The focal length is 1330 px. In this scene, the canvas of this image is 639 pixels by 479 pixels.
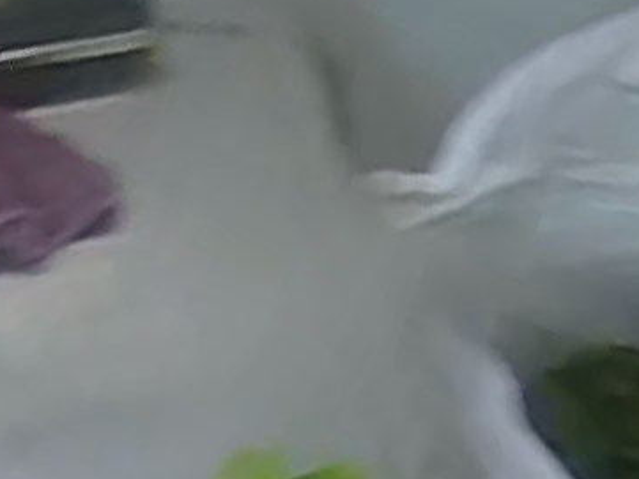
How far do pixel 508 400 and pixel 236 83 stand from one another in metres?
0.23

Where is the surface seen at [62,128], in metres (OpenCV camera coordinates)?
(-0.138, -0.060, 0.709)

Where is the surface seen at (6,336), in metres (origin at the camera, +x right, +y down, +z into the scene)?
(-0.149, 0.046, 0.626)

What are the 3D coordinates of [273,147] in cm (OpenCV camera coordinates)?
(-2.3, -4.6, 66.1)

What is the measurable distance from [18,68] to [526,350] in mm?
437

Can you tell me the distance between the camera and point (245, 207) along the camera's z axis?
2.125ft

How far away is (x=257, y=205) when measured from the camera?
0.65 meters

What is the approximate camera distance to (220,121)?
26.88 inches

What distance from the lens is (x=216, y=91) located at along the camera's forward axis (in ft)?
2.30

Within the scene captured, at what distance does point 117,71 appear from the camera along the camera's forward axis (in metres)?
0.72

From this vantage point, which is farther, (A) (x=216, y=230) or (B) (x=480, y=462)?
(A) (x=216, y=230)

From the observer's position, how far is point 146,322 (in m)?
0.64

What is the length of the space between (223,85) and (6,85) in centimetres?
12.1

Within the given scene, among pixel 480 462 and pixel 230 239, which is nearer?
pixel 480 462

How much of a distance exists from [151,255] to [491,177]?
0.21m

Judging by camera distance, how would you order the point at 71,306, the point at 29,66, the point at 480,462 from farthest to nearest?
1. the point at 29,66
2. the point at 71,306
3. the point at 480,462

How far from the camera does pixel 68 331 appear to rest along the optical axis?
0.63 m

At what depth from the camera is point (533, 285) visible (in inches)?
36.81

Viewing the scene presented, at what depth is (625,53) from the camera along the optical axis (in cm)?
77.1

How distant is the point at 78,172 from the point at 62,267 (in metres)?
0.05

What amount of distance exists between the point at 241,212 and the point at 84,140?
10.7 cm

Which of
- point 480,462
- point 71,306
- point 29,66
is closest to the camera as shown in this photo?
point 480,462
